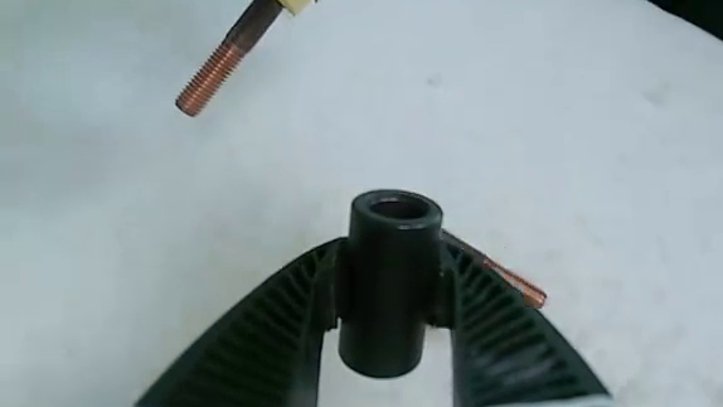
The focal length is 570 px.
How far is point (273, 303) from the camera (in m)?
0.106
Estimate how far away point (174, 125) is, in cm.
28.9
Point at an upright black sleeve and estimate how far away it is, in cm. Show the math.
Position in the image: (393, 295)
Endpoints: (386, 377), (393, 190)
Size in pixels = √((393 − 386)² + (377 − 190)²) = 187 px
Physical size ≈ 4.2 cm
Depth = focal length × physical size / size in pixels = 570 × 4.2 / 187 = 12.8 cm
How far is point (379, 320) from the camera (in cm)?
12.2
